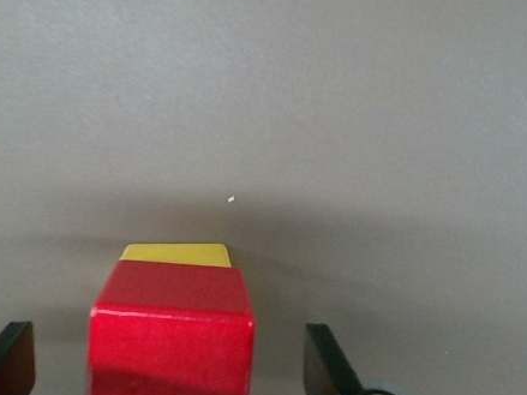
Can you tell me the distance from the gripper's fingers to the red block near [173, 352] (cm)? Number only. 2.1
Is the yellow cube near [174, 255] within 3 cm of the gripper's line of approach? Yes.
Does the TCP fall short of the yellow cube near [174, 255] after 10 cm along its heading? No.
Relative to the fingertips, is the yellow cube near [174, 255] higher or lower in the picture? Higher.
